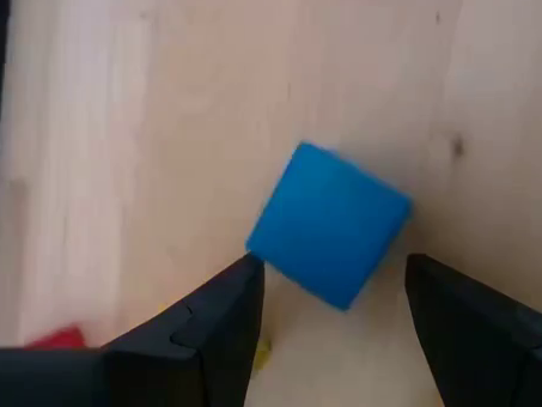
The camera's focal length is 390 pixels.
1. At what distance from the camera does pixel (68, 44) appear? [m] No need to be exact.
0.14
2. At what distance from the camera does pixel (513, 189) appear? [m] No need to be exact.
0.09
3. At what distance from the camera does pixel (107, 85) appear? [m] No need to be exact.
0.13
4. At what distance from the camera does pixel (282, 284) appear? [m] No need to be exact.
0.12
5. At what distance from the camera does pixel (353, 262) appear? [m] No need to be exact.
0.08
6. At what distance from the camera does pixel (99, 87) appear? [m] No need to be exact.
0.14
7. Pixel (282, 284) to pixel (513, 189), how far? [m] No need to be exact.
0.07
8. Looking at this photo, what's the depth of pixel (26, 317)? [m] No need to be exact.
0.15
